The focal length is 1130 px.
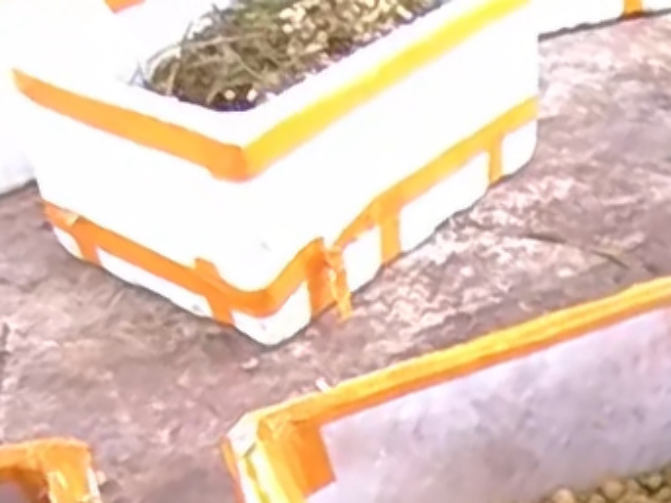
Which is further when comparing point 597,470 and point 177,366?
point 177,366

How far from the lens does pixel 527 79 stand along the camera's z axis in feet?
4.967

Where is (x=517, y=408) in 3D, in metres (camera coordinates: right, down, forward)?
(0.144, 0.124, 0.891)

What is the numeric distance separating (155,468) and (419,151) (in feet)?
1.649

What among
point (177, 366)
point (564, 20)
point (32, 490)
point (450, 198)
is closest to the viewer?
point (32, 490)

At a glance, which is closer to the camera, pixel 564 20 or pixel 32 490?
pixel 32 490

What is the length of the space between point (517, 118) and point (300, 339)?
0.455m

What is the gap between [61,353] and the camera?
134.2 centimetres

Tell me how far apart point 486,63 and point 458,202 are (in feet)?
0.604

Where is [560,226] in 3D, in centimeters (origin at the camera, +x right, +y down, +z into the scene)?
(29.3, -3.3, 146.6)

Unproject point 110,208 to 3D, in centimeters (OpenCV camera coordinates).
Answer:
(-27.3, -5.2, 138.5)

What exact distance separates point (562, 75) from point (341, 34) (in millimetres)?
510

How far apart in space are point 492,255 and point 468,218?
0.288ft

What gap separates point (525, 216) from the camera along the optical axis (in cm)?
148.5

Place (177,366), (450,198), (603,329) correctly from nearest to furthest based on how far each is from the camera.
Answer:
(603,329), (177,366), (450,198)

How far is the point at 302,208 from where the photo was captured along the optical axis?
1.267 meters

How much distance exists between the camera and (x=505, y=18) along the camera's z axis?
1.434 meters

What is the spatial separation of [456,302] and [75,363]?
456 mm

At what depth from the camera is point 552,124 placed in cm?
168.2

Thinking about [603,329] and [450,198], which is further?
[450,198]

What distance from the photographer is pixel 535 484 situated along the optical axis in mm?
956

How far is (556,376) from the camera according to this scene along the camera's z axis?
0.895 m

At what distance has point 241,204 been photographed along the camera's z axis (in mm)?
1226
